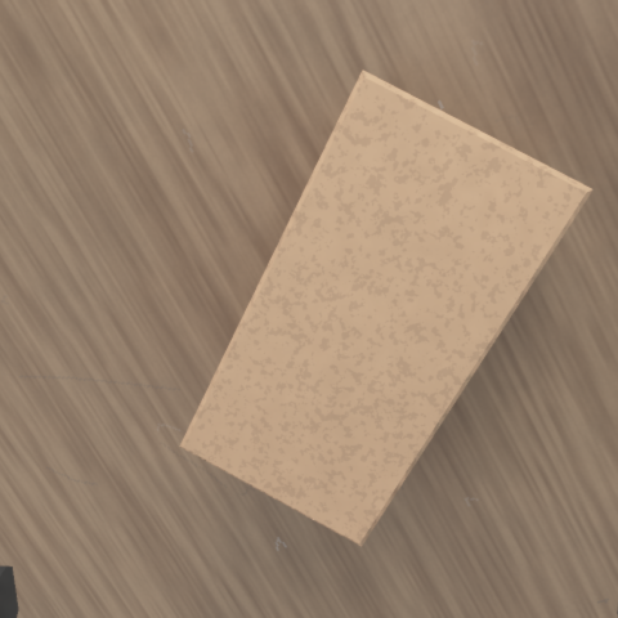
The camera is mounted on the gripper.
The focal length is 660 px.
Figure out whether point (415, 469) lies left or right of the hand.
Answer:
The answer is right.
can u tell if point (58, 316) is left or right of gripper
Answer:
Easy: left.
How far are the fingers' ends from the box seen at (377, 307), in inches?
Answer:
2.1 in from the fingertips.
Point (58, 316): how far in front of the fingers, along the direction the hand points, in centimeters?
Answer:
Roughly 5.3 cm ahead of the tips.
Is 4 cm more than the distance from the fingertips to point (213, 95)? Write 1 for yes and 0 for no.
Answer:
0
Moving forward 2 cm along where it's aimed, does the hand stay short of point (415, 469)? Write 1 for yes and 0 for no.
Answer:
1
